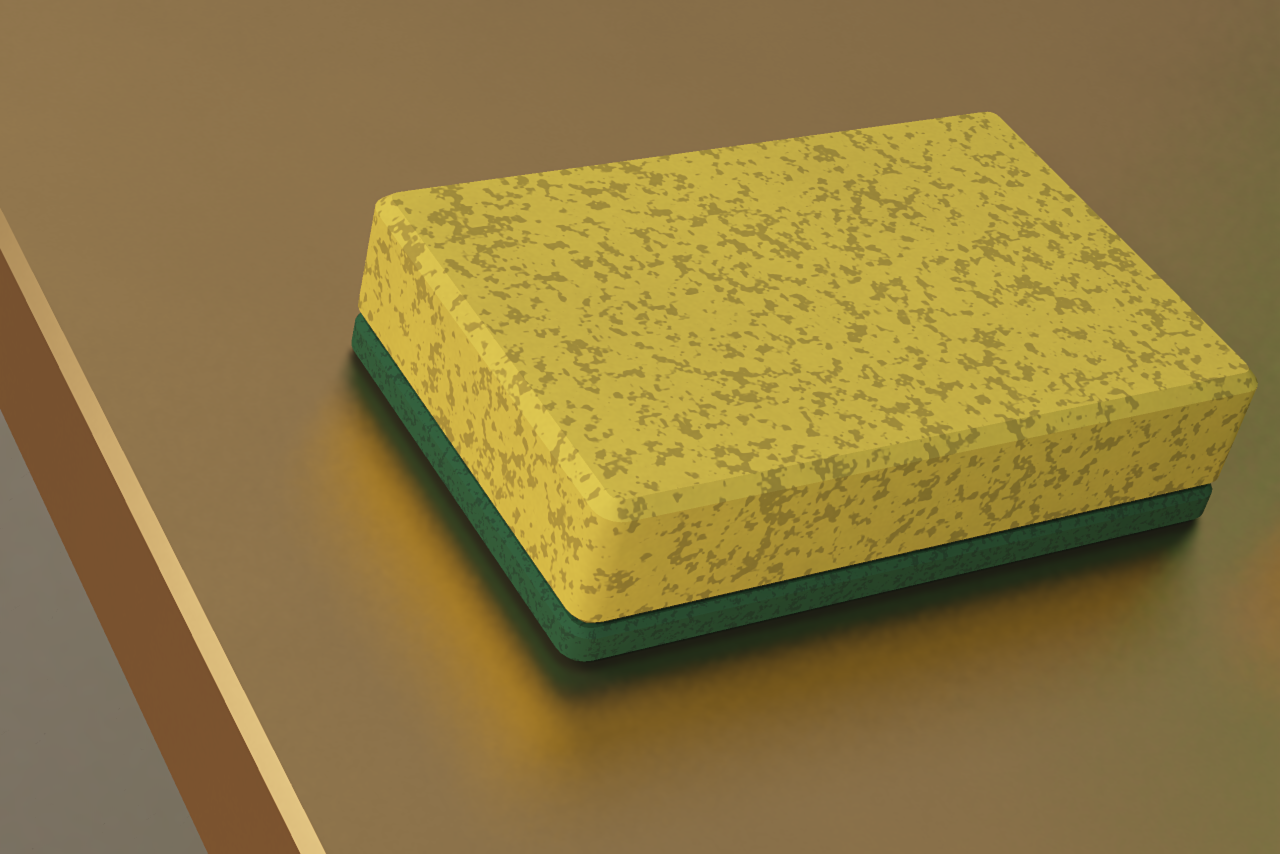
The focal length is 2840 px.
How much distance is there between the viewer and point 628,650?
1.220 feet

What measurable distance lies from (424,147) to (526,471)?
10.3cm

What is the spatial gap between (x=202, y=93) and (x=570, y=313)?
102mm

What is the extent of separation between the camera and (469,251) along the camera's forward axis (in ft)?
1.277

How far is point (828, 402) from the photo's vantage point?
0.379 m

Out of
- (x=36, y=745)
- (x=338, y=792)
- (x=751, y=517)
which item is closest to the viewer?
(x=338, y=792)

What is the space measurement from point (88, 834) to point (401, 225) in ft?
2.013

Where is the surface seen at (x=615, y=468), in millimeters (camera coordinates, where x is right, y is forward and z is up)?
(-3, 359, -5)

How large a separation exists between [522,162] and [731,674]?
117 mm

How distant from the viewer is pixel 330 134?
1.489 ft

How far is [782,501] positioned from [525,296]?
1.83 inches

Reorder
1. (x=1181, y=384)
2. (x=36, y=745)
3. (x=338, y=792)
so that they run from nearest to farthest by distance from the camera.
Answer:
(x=338, y=792), (x=1181, y=384), (x=36, y=745)

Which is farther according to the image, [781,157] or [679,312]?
[781,157]

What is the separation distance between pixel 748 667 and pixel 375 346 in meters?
0.073

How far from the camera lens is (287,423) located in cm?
39.6

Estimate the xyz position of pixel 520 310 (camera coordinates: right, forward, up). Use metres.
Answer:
(-0.016, 0.381, 0.016)

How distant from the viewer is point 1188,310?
414 mm

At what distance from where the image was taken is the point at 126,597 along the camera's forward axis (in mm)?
385

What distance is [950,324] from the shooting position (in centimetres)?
39.9

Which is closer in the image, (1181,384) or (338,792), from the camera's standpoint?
(338,792)

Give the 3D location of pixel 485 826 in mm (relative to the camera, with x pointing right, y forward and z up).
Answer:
(-19, 344, -48)

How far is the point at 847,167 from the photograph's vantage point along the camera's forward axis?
1.397 feet
